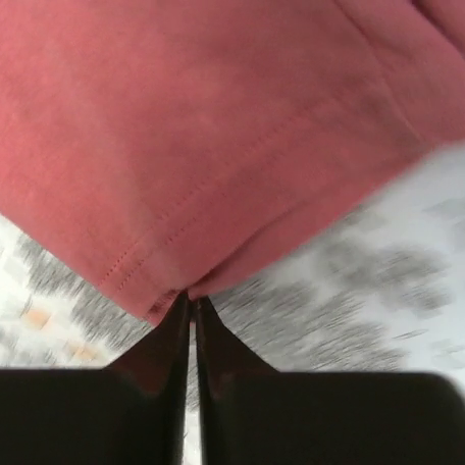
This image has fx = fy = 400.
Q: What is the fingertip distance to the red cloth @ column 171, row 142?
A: 61mm
